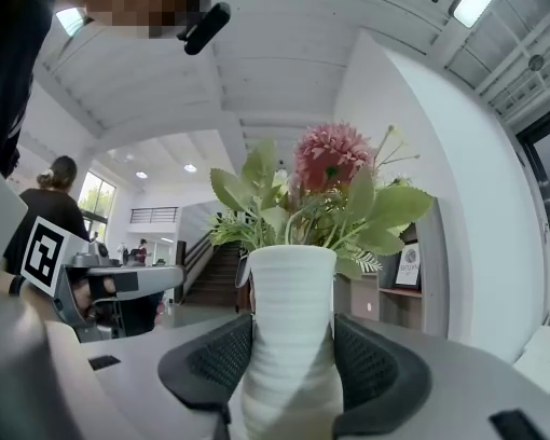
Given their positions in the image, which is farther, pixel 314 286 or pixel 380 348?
pixel 314 286

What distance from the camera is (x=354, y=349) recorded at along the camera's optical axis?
0.063m

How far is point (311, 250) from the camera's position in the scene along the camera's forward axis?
0.088 metres

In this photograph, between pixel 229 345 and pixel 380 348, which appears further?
pixel 229 345

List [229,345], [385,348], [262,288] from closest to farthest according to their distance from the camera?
[385,348] → [229,345] → [262,288]

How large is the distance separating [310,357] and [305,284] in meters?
0.045

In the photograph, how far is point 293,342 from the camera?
79mm

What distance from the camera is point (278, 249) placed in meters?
0.090

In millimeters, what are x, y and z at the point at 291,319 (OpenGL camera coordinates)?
(9, -57, -83)

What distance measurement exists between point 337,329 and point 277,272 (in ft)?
0.175

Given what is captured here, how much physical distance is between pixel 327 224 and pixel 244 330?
0.095 metres

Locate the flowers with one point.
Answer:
[328, 190]

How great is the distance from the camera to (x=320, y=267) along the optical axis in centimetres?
8.9

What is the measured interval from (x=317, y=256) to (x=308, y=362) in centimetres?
6.5

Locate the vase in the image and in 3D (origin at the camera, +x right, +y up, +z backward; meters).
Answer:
(289, 334), at (0.007, -0.066, -0.080)

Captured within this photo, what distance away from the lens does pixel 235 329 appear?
0.249 feet

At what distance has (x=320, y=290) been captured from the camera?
8.8cm

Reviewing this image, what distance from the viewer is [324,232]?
12.5 centimetres

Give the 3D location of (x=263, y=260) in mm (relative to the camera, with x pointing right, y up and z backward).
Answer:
(-7, -24, -94)
